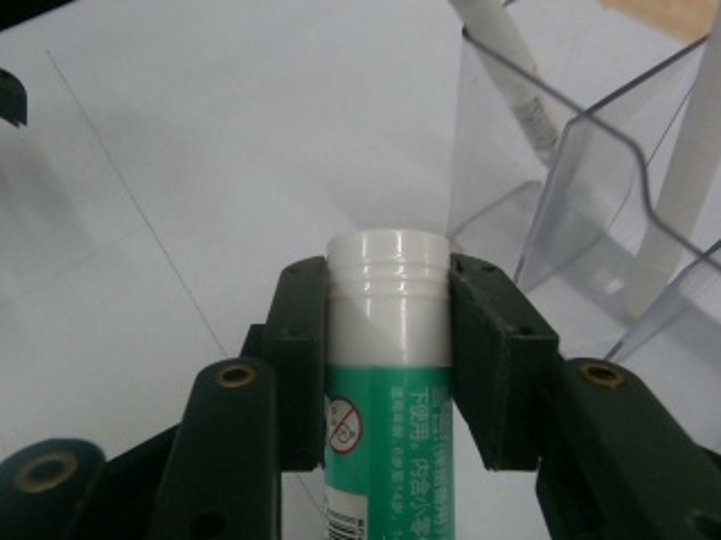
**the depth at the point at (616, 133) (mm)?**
~111 mm

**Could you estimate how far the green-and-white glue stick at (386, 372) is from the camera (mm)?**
~76 mm

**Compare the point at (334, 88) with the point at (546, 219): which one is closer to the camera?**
The point at (546, 219)

